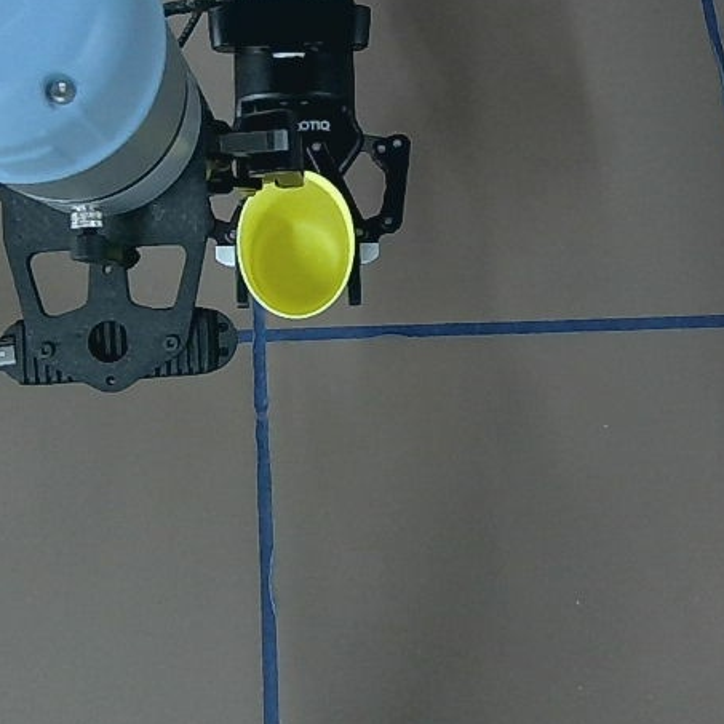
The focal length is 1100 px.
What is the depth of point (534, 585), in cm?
76.9
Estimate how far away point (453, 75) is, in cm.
93.6
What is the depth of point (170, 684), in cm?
73.3
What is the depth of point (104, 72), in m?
0.26
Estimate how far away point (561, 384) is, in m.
0.83
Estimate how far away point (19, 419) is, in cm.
80.2
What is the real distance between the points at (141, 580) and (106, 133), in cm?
55.3
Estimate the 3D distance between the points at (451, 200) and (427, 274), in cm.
6.7
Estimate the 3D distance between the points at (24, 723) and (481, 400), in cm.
38.0
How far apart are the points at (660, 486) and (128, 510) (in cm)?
38.4
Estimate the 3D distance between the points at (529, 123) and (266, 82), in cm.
33.3
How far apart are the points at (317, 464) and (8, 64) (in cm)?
59.2
